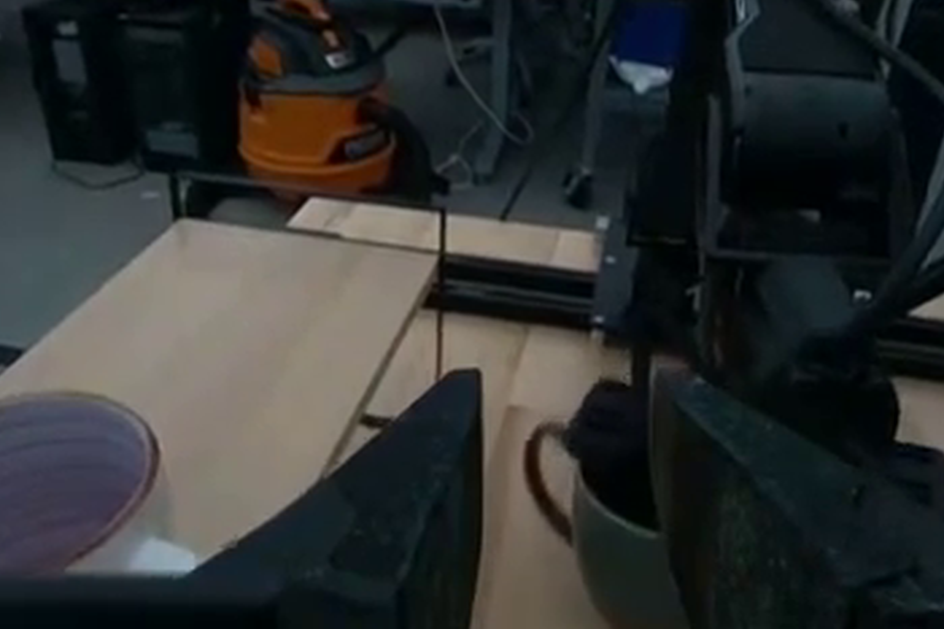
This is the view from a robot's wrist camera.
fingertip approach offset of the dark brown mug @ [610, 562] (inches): 11.2
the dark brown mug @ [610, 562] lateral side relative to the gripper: right
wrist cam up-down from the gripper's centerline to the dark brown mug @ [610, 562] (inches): down by 9.9
